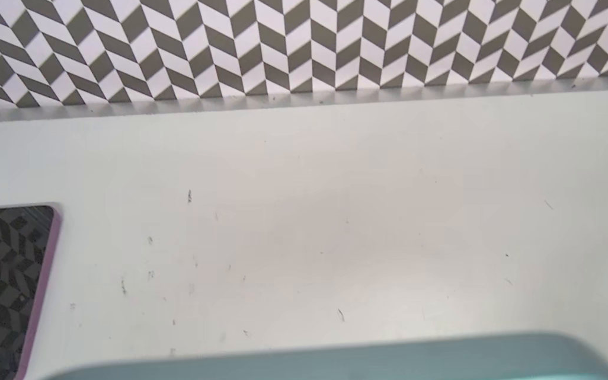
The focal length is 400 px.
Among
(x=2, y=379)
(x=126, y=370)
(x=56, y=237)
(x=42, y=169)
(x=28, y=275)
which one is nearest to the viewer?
(x=126, y=370)

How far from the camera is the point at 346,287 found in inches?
12.55

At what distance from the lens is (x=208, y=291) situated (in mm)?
319

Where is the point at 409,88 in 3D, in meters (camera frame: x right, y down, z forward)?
(0.120, -0.103, 0.468)

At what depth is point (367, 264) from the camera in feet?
1.084

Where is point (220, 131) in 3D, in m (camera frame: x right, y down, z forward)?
(-0.083, -0.051, 0.421)

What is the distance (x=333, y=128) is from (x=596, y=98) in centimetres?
27.7

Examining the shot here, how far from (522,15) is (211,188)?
0.342 metres

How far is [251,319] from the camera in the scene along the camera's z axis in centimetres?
30.5

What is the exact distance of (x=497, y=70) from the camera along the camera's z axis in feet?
1.507

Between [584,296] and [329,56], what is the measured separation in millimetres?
314

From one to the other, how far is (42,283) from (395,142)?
336mm

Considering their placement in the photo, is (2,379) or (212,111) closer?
(2,379)

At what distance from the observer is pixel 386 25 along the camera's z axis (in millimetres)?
418

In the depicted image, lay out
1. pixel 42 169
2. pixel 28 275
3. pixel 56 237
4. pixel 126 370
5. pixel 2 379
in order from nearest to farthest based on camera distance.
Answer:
pixel 126 370
pixel 2 379
pixel 28 275
pixel 56 237
pixel 42 169

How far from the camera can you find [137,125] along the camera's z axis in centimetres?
42.8

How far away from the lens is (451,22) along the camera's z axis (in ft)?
1.375

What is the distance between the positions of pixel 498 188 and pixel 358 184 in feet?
0.417

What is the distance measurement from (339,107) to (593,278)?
0.892 ft

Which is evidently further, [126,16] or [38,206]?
[126,16]

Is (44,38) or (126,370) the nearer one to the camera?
(126,370)

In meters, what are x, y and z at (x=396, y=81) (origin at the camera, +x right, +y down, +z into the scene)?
(0.106, -0.110, 0.466)

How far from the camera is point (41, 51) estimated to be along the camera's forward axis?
0.426m
